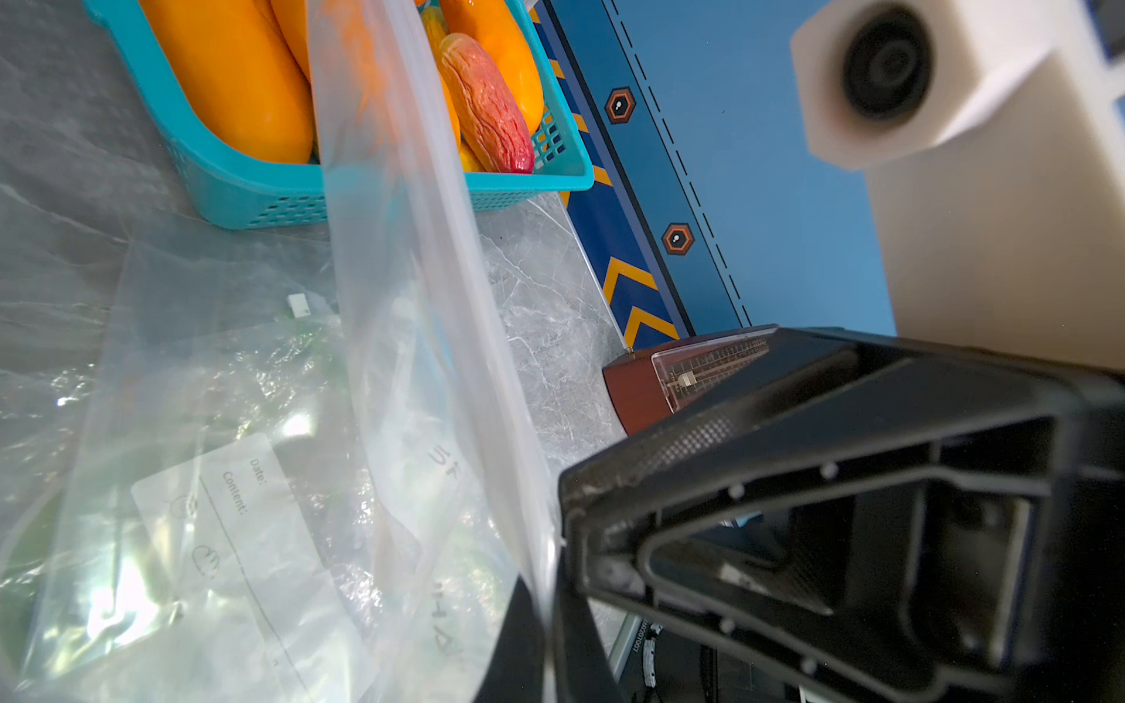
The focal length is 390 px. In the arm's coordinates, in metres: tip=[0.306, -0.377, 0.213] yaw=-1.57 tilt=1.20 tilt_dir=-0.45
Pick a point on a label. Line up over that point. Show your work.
Label: pixel (220, 514)
Where the gripper would land: (550, 567)
Offset right in the picture ≈ -0.033 m
Offset up in the picture ≈ 0.027 m
Picture right, in the arm's axes = (cos(yaw), sin(yaw)) = (cos(-1.57), sin(-1.57)) = (0.001, -1.000)
Picture up, in the arm's axes = (-sin(yaw), cos(yaw)) = (1.000, 0.001)
Move = offset right × picture right + offset up × picture up = -0.033 × (0.001, -1.000) + 0.027 × (1.000, 0.001) = (0.027, 0.033) m
New position = tip + move = (0.306, -0.377) + (0.027, 0.033) = (0.333, -0.344) m
Distance to move = √(0.027² + 0.033²) = 0.043 m
Lined up before the move (within 0.02 m)? 0.043 ≥ 0.02, so no
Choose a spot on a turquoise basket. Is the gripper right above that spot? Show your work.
Turquoise basket: pixel (248, 206)
Where the gripper would land: (550, 567)
Offset right in the picture ≈ -0.078 m
Offset up in the picture ≈ 0.161 m
Picture right, in the arm's axes = (cos(yaw), sin(yaw)) = (cos(-1.57), sin(-1.57)) = (0.001, -1.000)
Picture up, in the arm's axes = (-sin(yaw), cos(yaw)) = (1.000, 0.001)
Move = offset right × picture right + offset up × picture up = -0.078 × (0.001, -1.000) + 0.161 × (1.000, 0.001) = (0.161, 0.078) m
New position = tip + move = (0.306, -0.377) + (0.161, 0.078) = (0.467, -0.299) m
Distance to move = √(0.161² + 0.078²) = 0.179 m
Lined up (within 0.02 m)? 0.179 ≥ 0.02, so no
